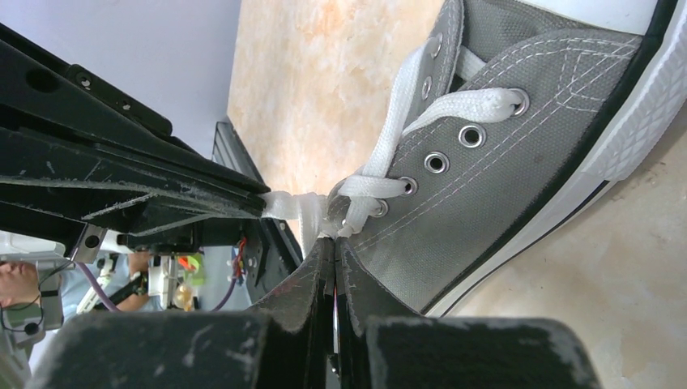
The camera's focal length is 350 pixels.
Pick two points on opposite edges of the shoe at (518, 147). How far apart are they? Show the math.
Actual span ~ 8.2 cm
Edge pixels: (415, 51), (583, 208)
Span in pixels = sqrt((583 - 415)**2 + (208 - 51)**2) = 230 px
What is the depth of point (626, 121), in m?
0.099
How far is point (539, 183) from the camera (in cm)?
11.6
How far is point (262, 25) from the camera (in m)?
0.485
